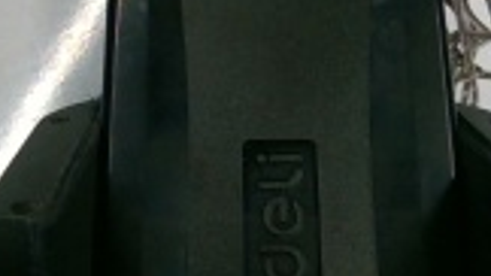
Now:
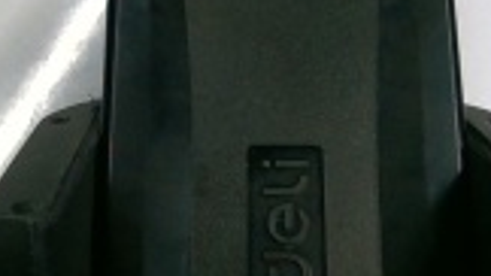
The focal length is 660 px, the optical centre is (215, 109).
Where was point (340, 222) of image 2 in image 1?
moved
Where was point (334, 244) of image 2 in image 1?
moved
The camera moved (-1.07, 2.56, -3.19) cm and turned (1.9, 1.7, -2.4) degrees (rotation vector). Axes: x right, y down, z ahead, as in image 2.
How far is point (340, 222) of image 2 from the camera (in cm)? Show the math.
Match in image 1: it moved, so can't triangulate
Estimated depth ≈ 7.8 cm
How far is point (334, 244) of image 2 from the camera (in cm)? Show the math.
Match in image 1: it moved, so can't triangulate
Estimated depth ≈ 7.7 cm
